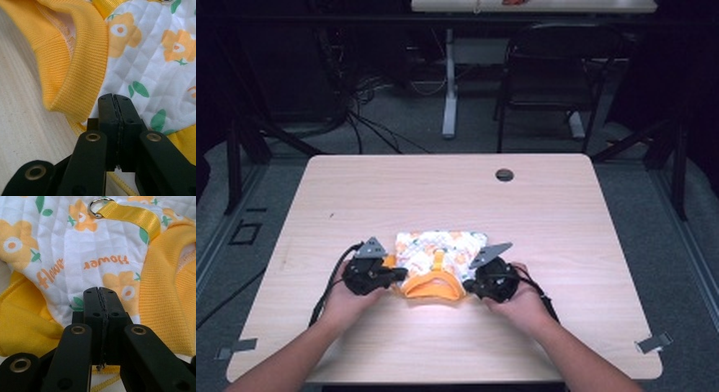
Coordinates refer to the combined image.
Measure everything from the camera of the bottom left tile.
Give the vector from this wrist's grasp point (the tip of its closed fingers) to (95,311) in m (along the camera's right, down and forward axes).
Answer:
(-0.001, 0.000, -0.034)

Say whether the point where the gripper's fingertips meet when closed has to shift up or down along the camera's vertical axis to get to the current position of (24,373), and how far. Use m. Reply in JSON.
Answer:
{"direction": "down", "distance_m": 0.017}

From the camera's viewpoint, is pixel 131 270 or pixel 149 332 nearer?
pixel 149 332

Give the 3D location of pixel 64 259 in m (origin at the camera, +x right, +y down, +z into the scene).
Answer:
(-0.022, -0.022, 0.113)

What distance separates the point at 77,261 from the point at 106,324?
0.052m

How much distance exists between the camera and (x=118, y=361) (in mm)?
79

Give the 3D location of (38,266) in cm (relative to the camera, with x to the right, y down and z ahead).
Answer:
(-3.3, -1.5, 9.4)

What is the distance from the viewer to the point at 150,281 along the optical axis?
0.104 meters

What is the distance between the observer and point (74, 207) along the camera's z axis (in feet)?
0.455

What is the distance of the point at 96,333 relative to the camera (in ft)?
0.254

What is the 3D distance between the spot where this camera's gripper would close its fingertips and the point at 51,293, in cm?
3.2

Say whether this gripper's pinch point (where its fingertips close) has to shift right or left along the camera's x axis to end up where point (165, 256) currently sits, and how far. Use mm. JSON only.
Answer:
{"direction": "right", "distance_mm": 41}

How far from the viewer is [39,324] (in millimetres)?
92

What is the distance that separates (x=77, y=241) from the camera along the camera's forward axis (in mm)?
125

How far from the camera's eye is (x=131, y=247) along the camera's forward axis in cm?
11.5

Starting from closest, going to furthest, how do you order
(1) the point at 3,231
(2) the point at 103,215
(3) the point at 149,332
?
(3) the point at 149,332, (1) the point at 3,231, (2) the point at 103,215

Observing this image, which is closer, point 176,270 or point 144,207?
point 176,270

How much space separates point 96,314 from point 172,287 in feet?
0.158

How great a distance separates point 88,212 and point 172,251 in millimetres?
72

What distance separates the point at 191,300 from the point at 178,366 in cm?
6.4

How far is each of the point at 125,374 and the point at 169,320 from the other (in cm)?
3.8

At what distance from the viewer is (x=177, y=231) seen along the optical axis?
0.127 m

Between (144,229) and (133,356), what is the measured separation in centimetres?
8.7

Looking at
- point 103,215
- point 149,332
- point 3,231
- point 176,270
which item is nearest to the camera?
point 149,332

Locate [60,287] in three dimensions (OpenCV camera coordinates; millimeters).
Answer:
(-22, -3, 100)

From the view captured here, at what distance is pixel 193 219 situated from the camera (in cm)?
17.0

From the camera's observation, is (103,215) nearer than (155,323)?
No
